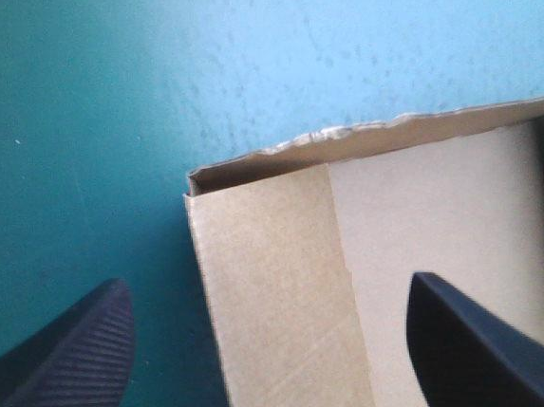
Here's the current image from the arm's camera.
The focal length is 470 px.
In the comparison between pixel (118, 16) and pixel (491, 281), the closer to the camera is pixel (118, 16).
The straight-line distance between pixel (491, 281) and pixel (509, 45) is 5.8 inches.
In this image, the depth of pixel (300, 117) is roughly 11.0 inches.
